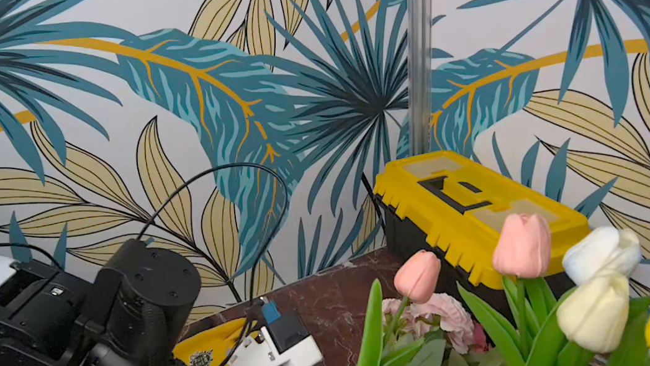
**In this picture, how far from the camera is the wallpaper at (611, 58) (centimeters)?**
55.8

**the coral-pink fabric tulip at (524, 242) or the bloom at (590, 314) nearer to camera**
bloom

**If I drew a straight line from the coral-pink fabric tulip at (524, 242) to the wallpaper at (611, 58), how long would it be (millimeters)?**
435

